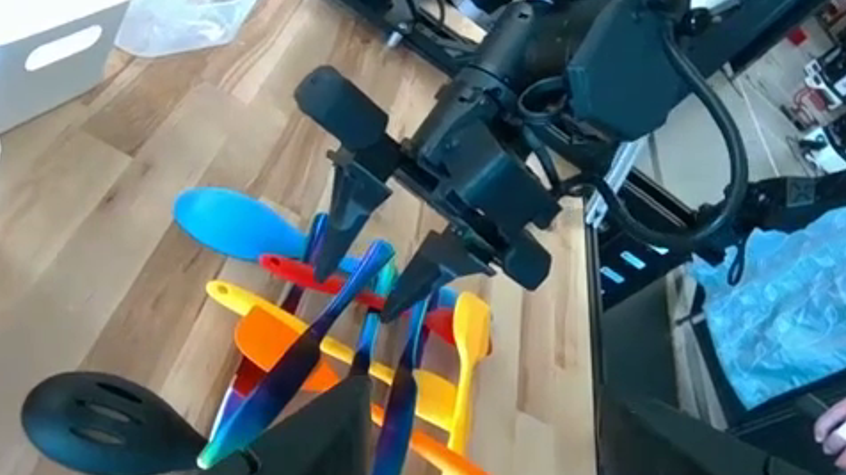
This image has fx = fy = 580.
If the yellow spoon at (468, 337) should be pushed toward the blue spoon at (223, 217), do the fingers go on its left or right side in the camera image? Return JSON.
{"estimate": "right"}

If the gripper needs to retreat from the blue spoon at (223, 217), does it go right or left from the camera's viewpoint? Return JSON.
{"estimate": "right"}

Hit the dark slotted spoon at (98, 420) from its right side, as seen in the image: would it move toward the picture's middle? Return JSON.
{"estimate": "no"}

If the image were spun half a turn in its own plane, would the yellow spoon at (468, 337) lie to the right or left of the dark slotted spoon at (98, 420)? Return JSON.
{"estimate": "left"}

